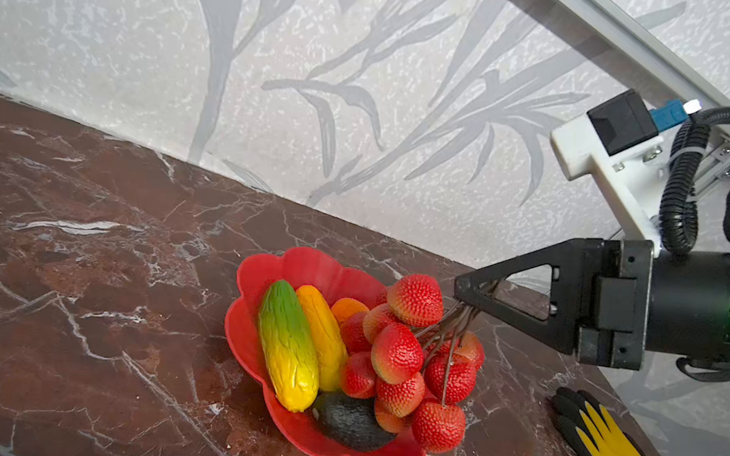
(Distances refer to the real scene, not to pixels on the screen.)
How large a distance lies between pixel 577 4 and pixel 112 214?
0.609 m

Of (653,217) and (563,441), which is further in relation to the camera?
(563,441)

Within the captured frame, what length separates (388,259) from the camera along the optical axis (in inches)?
27.08

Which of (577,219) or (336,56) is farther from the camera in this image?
(577,219)

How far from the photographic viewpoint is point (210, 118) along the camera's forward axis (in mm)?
581

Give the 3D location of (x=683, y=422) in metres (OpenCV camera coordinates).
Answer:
(0.515, 0.309, 0.769)

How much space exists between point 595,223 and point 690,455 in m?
0.396

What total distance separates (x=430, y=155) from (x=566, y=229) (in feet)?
1.177

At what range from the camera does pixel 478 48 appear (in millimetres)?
644

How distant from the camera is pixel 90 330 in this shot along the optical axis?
0.302m

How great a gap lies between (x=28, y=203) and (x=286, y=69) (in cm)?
36.1

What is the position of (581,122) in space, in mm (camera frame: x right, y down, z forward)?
(126, -57, 289)

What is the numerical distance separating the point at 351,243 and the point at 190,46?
0.346 metres

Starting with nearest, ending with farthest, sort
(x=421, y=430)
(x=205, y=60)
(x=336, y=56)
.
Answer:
(x=421, y=430) → (x=205, y=60) → (x=336, y=56)

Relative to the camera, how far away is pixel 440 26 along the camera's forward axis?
0.610 metres

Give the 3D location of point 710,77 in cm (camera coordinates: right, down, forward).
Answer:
(50.4, -20.2, 77.0)

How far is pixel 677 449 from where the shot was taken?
0.759 m

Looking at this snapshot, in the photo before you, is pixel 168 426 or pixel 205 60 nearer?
pixel 168 426

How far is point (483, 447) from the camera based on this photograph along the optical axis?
0.488m

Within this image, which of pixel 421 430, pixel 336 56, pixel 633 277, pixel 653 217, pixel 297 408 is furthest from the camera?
pixel 336 56

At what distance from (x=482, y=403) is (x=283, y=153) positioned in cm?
43.7

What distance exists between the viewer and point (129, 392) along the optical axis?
28.7 cm

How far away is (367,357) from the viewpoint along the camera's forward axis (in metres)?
0.337
